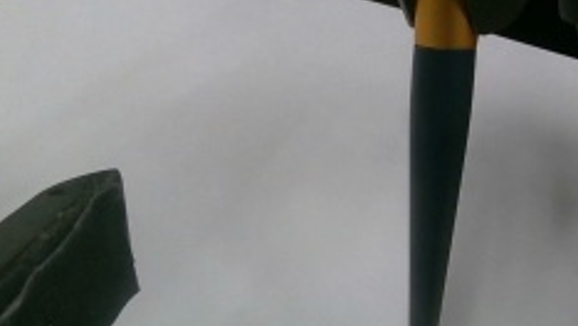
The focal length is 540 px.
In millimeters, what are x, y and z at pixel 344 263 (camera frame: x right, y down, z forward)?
(28, 49, 263)

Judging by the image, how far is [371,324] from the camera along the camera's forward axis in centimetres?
23.5

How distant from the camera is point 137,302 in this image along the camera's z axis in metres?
0.23

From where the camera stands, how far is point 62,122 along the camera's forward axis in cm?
32.9

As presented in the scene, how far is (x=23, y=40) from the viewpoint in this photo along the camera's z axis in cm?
40.3

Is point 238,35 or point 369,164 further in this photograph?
point 238,35

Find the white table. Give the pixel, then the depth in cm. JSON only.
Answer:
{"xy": [238, 104], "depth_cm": 36.5}

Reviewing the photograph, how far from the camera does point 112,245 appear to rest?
0.09 meters

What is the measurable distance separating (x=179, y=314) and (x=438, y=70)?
155mm

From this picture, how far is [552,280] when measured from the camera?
0.27m

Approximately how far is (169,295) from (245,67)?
0.21 meters

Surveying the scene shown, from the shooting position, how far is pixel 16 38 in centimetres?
40.4

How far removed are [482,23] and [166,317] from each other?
172mm

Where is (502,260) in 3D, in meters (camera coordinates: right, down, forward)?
(0.112, 0.051, 0.273)

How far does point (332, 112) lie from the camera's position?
1.214 ft

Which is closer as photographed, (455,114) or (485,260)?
(455,114)

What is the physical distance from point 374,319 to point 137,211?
129mm

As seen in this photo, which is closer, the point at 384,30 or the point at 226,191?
the point at 226,191
